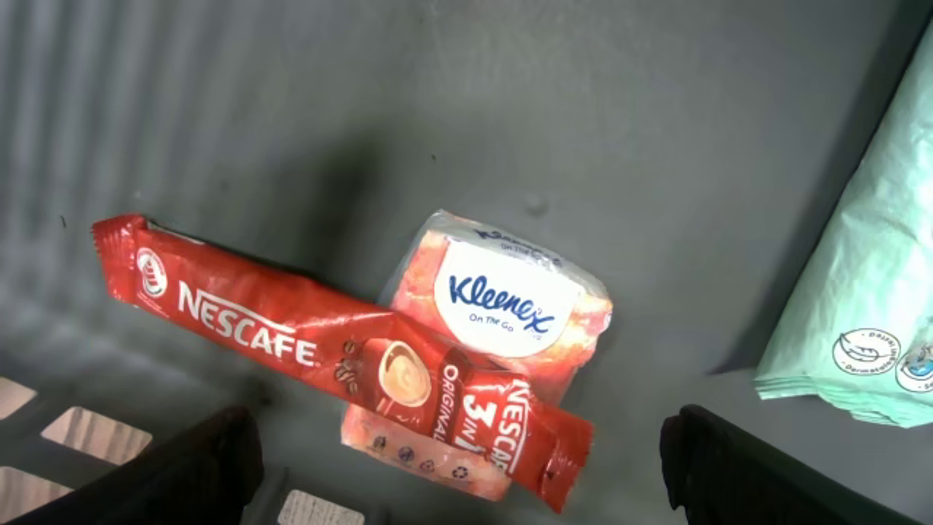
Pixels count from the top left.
Estimate the straight-line distance from the gripper tips to the pale green wipes pack. Roughly is fine.
11 centimeters
How far away from the viewer does the red sachet sit? Roughly is fine.
13 centimeters
Is the closest approach of the TCP's axis to the red sachet within 4.9 centimeters?
yes
